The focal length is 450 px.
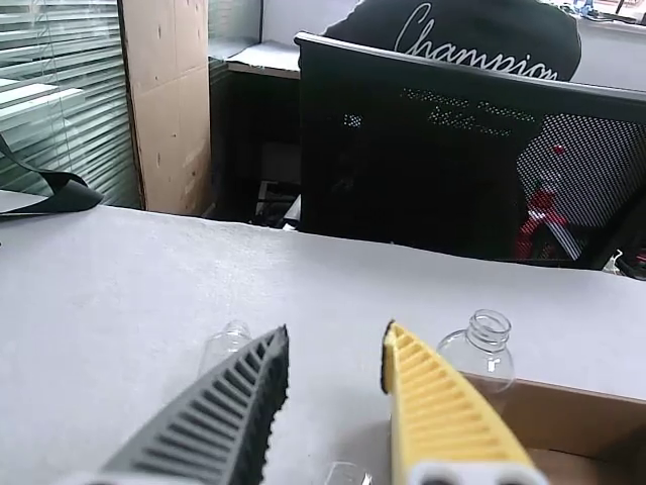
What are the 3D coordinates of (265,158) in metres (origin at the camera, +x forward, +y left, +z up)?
(1.872, 0.240, 0.350)

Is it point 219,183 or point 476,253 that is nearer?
point 476,253

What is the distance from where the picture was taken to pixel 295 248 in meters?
0.47

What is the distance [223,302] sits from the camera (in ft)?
1.26

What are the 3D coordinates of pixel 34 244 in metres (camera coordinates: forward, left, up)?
(0.424, 0.268, -0.001)

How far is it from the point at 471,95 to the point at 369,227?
0.23 metres

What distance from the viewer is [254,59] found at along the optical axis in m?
1.54

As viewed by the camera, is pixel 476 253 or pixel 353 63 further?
pixel 476 253

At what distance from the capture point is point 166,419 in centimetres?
9.0

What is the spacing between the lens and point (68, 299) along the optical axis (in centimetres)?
36.4

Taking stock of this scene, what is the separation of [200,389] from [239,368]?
0.01 metres

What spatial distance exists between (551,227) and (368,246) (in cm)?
28.0

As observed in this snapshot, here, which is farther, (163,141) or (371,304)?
(163,141)

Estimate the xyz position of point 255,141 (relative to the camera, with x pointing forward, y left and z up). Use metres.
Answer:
(1.846, 0.278, 0.410)

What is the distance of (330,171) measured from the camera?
1.966 feet

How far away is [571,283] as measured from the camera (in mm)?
472

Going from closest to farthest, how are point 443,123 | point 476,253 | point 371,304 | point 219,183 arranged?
point 371,304 < point 443,123 < point 476,253 < point 219,183

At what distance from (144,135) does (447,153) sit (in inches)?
27.48

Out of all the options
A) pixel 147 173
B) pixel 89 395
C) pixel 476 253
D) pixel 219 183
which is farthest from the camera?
pixel 219 183

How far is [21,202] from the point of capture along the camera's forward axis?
481 mm

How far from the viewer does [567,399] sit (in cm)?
26.5

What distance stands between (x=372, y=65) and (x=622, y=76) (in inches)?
74.00

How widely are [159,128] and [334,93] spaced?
0.66 m
